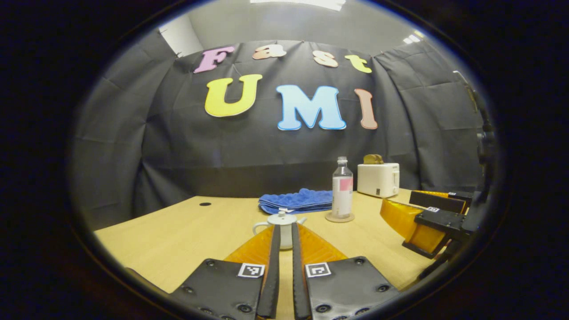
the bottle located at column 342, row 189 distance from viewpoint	37.8 centimeters
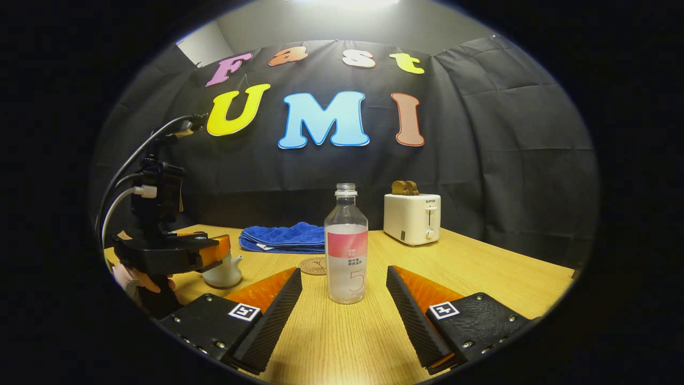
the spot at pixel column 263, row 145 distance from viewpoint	59.7 centimeters
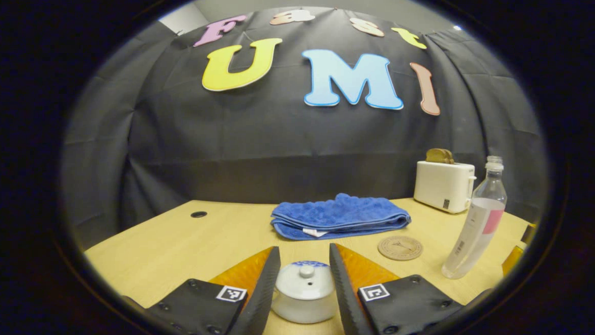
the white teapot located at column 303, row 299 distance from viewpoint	8.9 centimeters
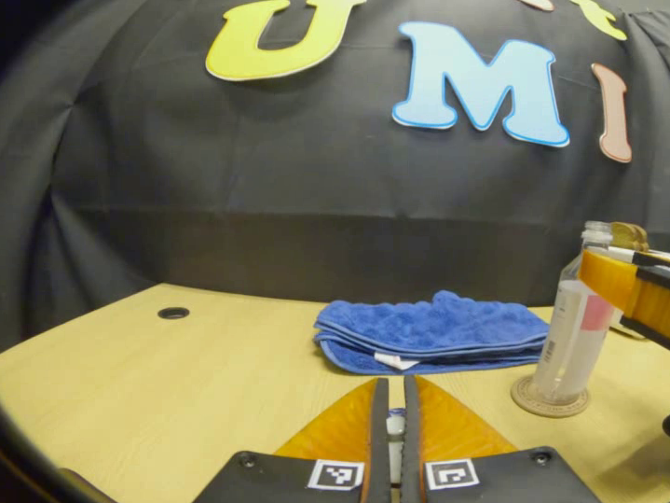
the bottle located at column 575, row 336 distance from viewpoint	19.1 centimeters
